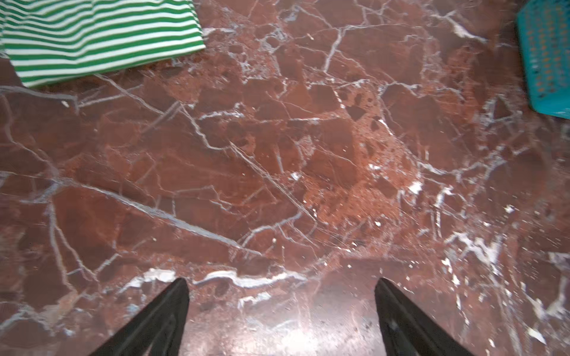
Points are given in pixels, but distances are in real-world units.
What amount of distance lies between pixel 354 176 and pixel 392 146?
0.075 meters

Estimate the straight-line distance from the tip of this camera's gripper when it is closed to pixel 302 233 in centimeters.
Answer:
15.4

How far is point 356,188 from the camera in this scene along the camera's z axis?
26.7 centimetres

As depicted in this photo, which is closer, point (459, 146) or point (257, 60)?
point (257, 60)

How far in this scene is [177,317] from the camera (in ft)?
0.283

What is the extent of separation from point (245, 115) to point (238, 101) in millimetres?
21

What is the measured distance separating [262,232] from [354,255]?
0.386 ft

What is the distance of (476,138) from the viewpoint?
0.314 meters

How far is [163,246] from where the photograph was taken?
220 mm

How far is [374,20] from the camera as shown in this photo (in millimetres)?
326

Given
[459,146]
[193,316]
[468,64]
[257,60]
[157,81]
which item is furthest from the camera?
[468,64]

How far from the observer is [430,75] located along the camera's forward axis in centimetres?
32.3

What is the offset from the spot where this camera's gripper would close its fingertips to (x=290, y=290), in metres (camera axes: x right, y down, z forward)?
(0.009, 0.072, 0.137)

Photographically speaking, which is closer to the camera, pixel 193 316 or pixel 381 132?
pixel 193 316

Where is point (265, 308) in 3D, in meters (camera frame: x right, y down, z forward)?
(-0.020, 0.137, 0.224)

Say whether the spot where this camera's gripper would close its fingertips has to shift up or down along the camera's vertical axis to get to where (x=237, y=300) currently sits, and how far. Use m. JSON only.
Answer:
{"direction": "down", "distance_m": 0.077}

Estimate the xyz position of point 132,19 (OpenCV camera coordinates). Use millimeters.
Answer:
(-177, -172, 233)

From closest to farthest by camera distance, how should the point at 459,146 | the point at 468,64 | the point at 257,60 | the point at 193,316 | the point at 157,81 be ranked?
the point at 193,316
the point at 157,81
the point at 257,60
the point at 459,146
the point at 468,64

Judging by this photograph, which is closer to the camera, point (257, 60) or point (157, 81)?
point (157, 81)

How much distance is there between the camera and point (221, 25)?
0.281 metres

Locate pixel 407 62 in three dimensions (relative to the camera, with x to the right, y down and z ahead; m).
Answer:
(0.198, -0.172, 0.321)

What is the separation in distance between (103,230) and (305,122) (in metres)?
0.262

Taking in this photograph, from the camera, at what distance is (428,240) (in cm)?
27.0

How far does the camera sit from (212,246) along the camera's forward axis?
227mm

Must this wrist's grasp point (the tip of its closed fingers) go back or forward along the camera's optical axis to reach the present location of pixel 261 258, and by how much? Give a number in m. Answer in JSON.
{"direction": "forward", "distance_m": 0.139}

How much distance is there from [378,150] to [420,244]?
0.130 meters

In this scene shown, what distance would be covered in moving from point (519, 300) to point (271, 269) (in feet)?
1.139
